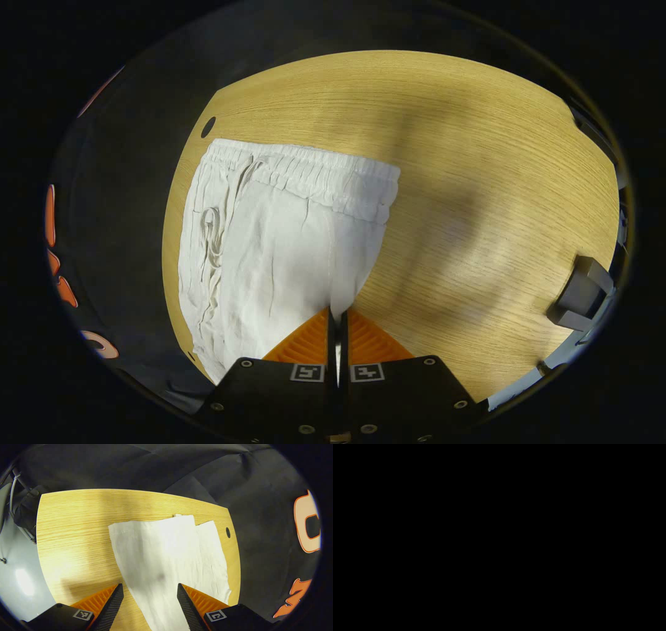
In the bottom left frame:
> Guess how far the spot at (228, 474) is from the lens. Measure in centimetres.
42.1 cm
> distance camera the spot at (87, 559)
Measure in centimetres.
13.5 cm
> I'd like the distance from the camera to the spot at (176, 457). Measure in centimetres.
38.5 cm
> please estimate depth for the spot at (83, 559)
Measure in centimetres.
13.2 cm
> Tell me the distance from the viewpoint to the spot at (175, 479). Measure in centimetres.
52.9 cm
> Of the two, the spot at (191, 461) and the spot at (178, 481), which one is farther back?
the spot at (178, 481)
> Please estimate how far the spot at (87, 559) lies from the spot at (191, 461). Measure in centimetres.
57.0 cm
